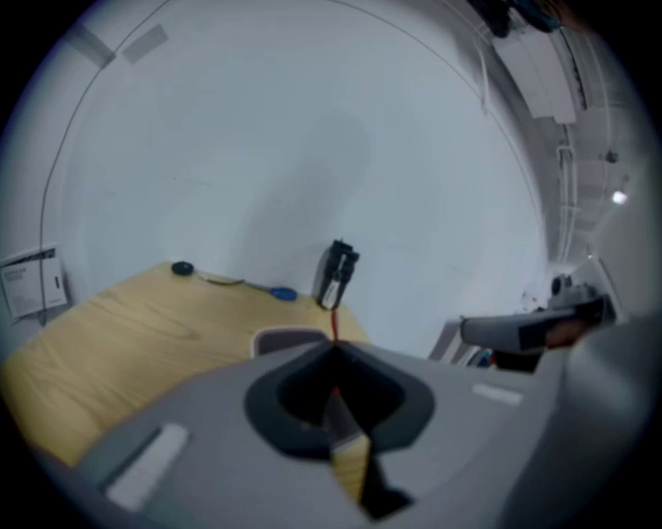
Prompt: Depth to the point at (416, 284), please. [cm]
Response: 60.1 cm

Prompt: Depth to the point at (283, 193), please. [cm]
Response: 38.5 cm

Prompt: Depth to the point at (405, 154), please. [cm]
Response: 44.0 cm

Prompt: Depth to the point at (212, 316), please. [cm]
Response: 24.5 cm

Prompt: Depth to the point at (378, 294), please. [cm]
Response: 55.5 cm

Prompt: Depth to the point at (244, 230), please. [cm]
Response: 38.2 cm

